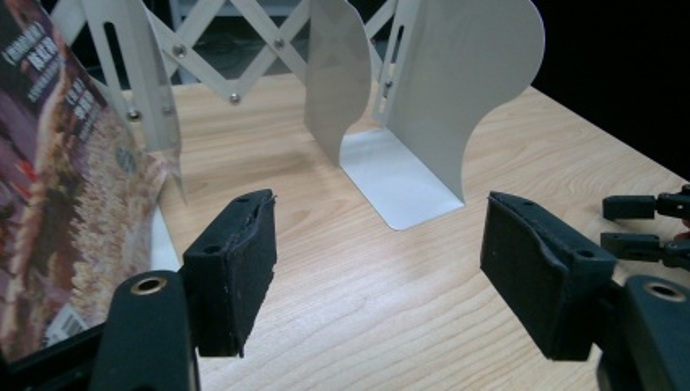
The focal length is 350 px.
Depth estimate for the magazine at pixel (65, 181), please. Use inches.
7.2 inches.
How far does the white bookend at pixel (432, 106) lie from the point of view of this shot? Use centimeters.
33.8 centimeters.
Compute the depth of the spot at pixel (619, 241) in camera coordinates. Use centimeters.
29.7 centimeters.
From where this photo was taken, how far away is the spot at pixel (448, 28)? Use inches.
11.7 inches.
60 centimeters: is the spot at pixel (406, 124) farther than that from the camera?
No.
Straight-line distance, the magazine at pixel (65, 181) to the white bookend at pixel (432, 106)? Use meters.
0.288 meters.
